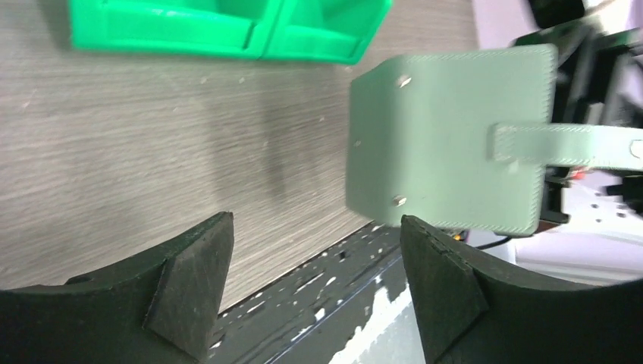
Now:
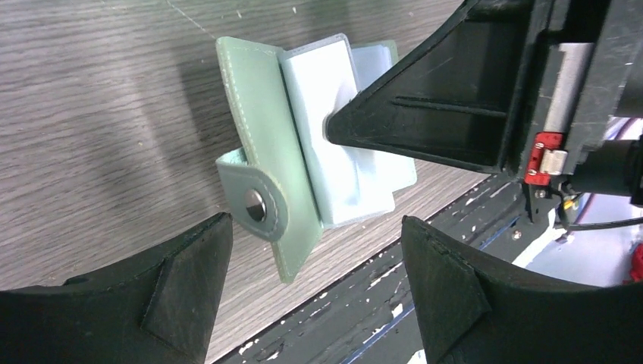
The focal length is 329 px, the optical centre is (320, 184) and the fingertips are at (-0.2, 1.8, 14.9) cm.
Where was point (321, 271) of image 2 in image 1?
[257, 274]
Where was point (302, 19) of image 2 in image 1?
[248, 86]
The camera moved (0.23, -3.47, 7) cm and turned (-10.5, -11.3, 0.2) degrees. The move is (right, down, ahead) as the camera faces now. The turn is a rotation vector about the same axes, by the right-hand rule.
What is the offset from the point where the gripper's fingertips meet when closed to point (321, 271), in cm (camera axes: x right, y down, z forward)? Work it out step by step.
Same point in image 1: (257, 274)
Lens distortion: small
Without the rotation = (257, 274) rotated by (10.5, 11.3, -0.2) degrees = (324, 211)
Shift in y = 211 − 271 = -60 px
Pixels from centre = 211 − 184 = 27 px
Depth = (focal length × move down − pixels from centre × move ahead) ÷ shift = (329 × (-3.47) − 27 × 7) ÷ (-60) = (-1141.63 − 189) ÷ (-60) = -1330.63 ÷ (-60) = 22.2 cm
Right of the camera = (x − centre x) × depth ÷ focal length = (321 − 320) × 22.2 ÷ 329 = 0.1 cm
Down from the camera = (y − centre y) × depth ÷ focal length = (271 − 184) × 22.2 ÷ 329 = 5.9 cm
Offset = (right, down, depth) − fingertips = (0.1, 5.9, 22.2) − (-0.2, 1.8, 14.9) = (0.3, 4.1, 7.3) cm
Between the fingers? no
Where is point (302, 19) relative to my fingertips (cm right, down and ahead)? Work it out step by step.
Same point in image 1: (248, 86)
Lens distortion: small
Without the rotation = (248, 86) rotated by (10.5, 11.3, -0.2) degrees = (311, 19)
Shift in x = 311 − 302 = 9 px, too small to triangulate
Depth ≈ 19.2 cm
Right of the camera = (x − centre x) × depth ÷ focal length = (302 − 320) × 19.2 ÷ 329 = -1.1 cm
Down from the camera = (y − centre y) × depth ÷ focal length = (19 − 184) × 19.2 ÷ 329 = -9.6 cm
Offset = (right, down, depth) − fingertips = (-1.1, -9.6, 19.2) − (-0.2, 1.8, 14.9) = (-0.9, -11.4, 4.3) cm
Between the fingers? no
